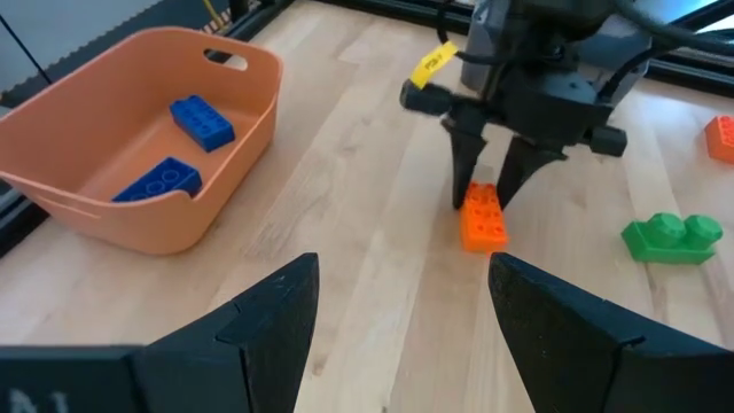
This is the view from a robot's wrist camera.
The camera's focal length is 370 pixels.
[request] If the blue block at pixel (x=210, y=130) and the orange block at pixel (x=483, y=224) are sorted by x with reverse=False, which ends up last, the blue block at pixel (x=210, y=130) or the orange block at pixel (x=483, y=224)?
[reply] The orange block.
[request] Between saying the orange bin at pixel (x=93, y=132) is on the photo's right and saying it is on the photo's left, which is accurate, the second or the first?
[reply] The second.
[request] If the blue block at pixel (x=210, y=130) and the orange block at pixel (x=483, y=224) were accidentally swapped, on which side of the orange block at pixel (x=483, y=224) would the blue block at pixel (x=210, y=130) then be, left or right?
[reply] Right.
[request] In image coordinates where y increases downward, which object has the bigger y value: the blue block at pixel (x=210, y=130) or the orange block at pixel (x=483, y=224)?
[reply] The orange block.
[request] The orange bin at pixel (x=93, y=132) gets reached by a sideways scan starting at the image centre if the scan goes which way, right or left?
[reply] Left.
